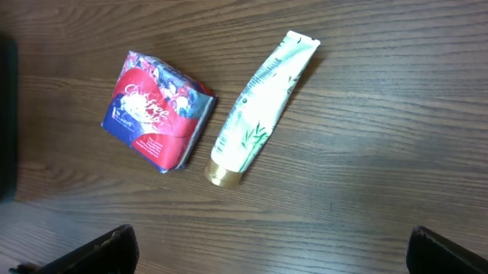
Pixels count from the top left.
Input: which way should the gripper go, right or left, to give the tube more room?
Output: right
Input: Does a forward move of 6 inches take the gripper's fingertips past the snack pack?
Output: No
Input: in this photo, which way does the snack pack have to slide to end up at the tube: right or left?
Output: right
Input: Advancing 20 inches: do the gripper fingertips stop short of the tube?
Output: No
